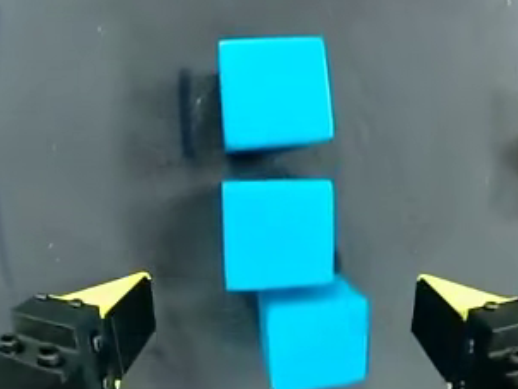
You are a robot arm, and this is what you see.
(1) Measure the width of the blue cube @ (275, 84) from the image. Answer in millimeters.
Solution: I'd put it at 30 millimeters.
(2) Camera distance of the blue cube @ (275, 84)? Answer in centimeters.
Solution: Maybe 9.8 centimeters.
